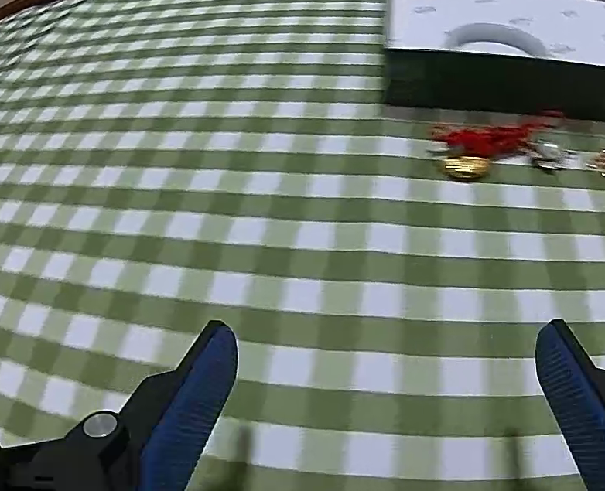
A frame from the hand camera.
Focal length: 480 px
Guess how far pixel 527,290 is from the lens. (in cm)
I'd say 16.4 centimetres.
I'd like the distance from the camera to pixel 353,435. (in cm)
Maybe 14.0 centimetres.
How far away from the viewer does pixel 469,250 sit? (in cm)
I'd say 17.9 centimetres.
Estimate the distance from the camera to pixel 577,382. (in cm)
I'd say 8.3 centimetres.
Pixel 441,352 is how far from the camera? (in cm)
Around 15.5 centimetres.
Work out how far pixel 540,179 is from the camera's viewpoint. (in cm)
The camera is 19.9 centimetres from pixel 540,179.
